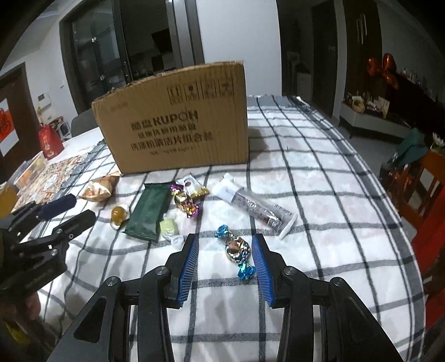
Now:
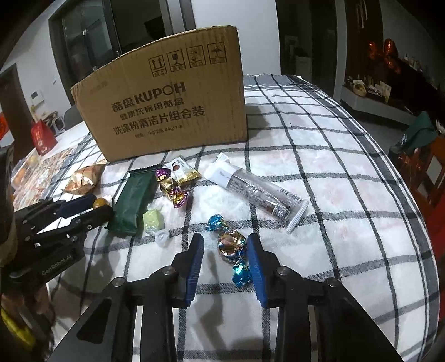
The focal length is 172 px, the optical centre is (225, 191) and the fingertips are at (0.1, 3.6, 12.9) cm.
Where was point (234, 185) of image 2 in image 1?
[237, 200]
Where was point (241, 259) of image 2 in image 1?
[244, 259]
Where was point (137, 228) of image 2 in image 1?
[156, 234]
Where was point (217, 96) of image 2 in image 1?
[225, 124]
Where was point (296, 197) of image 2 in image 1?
[287, 211]
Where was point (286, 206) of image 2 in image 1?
[278, 218]
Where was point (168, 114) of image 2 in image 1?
[181, 137]
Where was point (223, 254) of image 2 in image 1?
[230, 256]
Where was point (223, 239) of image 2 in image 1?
[229, 244]
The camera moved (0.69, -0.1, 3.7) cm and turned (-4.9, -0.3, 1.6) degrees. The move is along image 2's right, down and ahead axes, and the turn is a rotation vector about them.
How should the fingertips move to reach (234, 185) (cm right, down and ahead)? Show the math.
Same point in image 1: (237, 200)
Lens distortion: small
With the camera's turn undone = (237, 200) rotated by (4.9, 0.3, -1.6) degrees = (238, 185)
Parallax in x = 238 − 234 = 4 px, too small to triangulate
Depth ≈ 16.4 cm
Right of the camera = (x − centre x) × depth / focal length = (234 − 225) × 16.4 / 172 = 0.9 cm
Down from the camera = (y − centre y) × depth / focal length = (185 − 191) × 16.4 / 172 = -0.6 cm
From the fingertips = (right, down, depth) − fingertips = (0.9, -0.6, 16.4) − (0.1, 3.6, 12.9) = (0.8, -4.2, 3.5) cm
Is that point where the fingertips would close? no
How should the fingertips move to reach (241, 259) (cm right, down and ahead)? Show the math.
Same point in image 1: (244, 259)
Lens distortion: small
With the camera's turn undone = (244, 259) rotated by (4.9, 0.3, -1.6) degrees = (246, 242)
Parallax in y = 242 − 259 = -17 px
Pixels from centre = 242 − 191 = 51 px
Depth = (focal length × move down − pixels from centre × move ahead) / parallax = (172 × (-0.1) − 51 × 3.7) / (-17) = (-17.2 − 188.7) / (-17) = -205.9 / (-17) = 12.1 cm
Right of the camera ≈ 1.2 cm
Down from the camera ≈ 5.1 cm
From the fingertips = (right, down, depth) − fingertips = (1.2, 5.1, 12.1) − (0.1, 3.6, 12.9) = (1.1, 1.5, -0.8) cm
Is that point where the fingertips would close? maybe
